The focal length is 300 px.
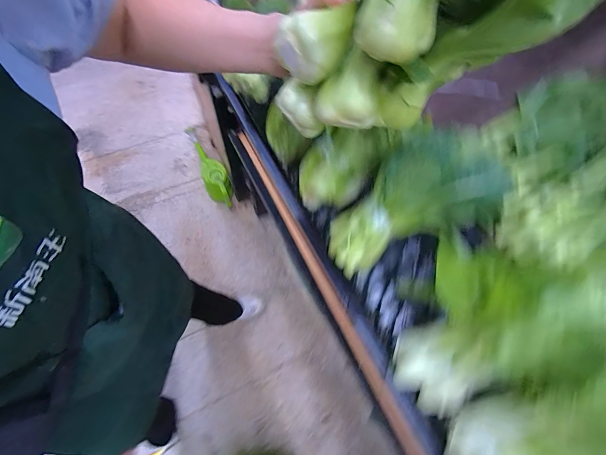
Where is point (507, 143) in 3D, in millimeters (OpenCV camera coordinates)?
(317, -131, 473)

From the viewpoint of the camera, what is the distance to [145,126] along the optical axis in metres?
1.804

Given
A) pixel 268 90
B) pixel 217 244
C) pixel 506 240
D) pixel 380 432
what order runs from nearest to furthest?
1. pixel 506 240
2. pixel 268 90
3. pixel 380 432
4. pixel 217 244

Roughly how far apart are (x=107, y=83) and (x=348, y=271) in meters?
2.069

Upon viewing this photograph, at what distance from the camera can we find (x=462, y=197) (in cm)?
39.5

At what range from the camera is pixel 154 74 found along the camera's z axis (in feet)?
6.312

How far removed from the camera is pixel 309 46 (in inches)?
9.26

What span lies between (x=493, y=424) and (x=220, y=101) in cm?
102.0

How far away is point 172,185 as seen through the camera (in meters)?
1.603

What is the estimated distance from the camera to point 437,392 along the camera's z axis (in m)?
0.363

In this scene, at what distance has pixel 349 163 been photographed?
481 millimetres

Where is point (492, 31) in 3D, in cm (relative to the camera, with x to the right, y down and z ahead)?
(14.6, -15.1, 23.4)

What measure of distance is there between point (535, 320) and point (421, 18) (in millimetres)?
291

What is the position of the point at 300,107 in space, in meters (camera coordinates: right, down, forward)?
(-0.003, -0.117, 0.295)

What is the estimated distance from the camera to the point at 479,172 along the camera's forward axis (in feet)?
1.274

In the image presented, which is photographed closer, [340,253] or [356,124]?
[356,124]

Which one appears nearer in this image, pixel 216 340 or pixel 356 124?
pixel 356 124

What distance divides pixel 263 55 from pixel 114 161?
168.5 cm

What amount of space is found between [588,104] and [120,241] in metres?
0.719

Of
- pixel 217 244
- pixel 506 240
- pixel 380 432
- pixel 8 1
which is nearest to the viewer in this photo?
pixel 8 1

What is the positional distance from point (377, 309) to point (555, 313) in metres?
0.252

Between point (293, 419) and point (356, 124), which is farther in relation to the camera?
point (293, 419)

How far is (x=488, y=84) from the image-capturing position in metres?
0.577
